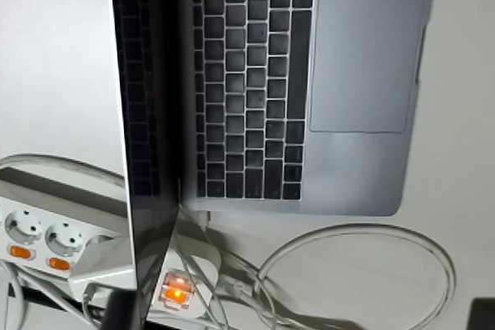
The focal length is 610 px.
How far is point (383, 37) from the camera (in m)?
0.52
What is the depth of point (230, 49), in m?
0.54
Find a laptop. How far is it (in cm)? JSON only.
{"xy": [301, 14], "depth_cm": 51.4}
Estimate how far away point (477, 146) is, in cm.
55.4
